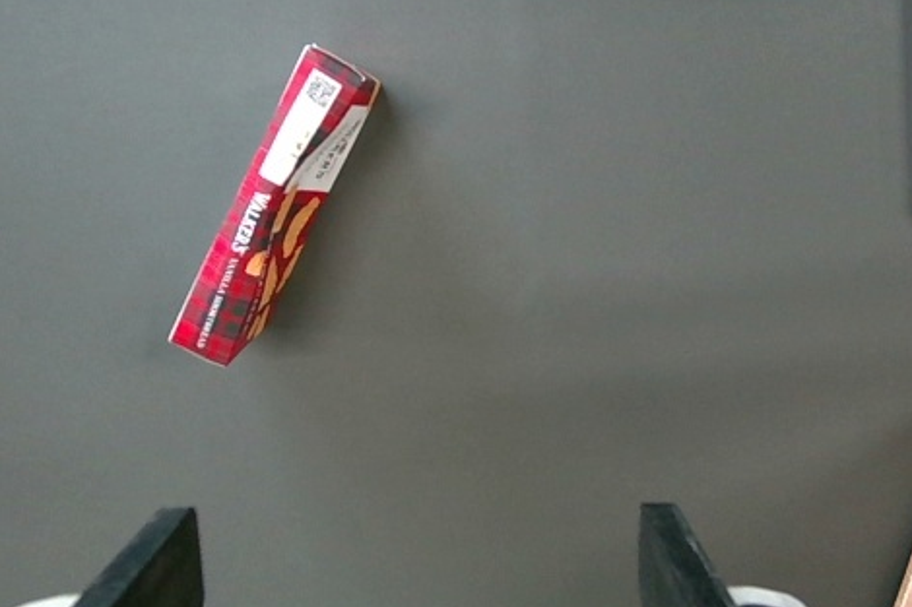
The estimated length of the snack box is 0.212 metres.
